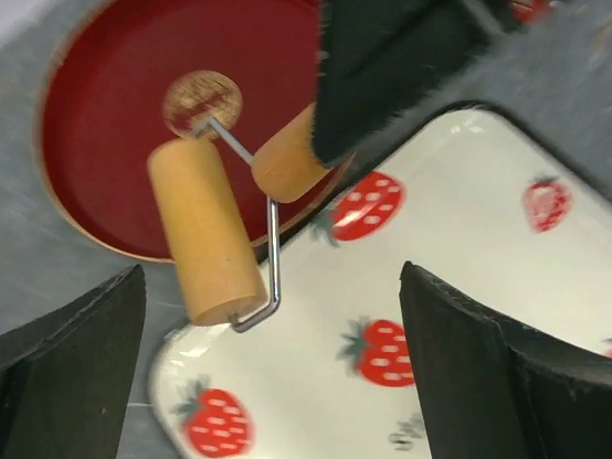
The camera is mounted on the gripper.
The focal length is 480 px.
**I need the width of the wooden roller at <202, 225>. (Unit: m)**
0.039 metres

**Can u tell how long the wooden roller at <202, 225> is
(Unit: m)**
0.099 metres

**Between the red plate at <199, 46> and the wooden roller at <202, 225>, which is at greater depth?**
the red plate

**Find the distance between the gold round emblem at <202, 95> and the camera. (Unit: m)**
0.442 metres

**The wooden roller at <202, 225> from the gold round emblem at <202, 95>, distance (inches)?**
9.5 inches

